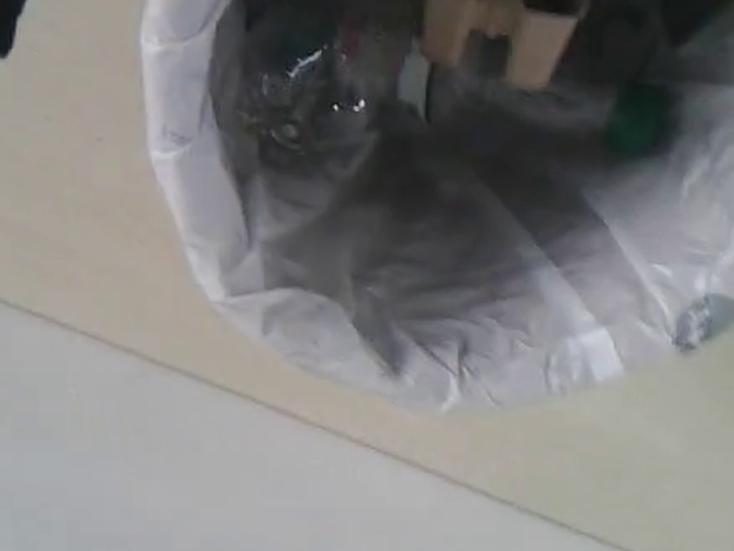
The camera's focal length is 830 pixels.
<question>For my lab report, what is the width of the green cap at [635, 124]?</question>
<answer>About 0.029 m.</answer>
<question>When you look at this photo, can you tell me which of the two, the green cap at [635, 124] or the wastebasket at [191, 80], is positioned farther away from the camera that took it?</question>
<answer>The green cap.</answer>
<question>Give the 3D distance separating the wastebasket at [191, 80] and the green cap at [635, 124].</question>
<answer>About 0.226 m.</answer>
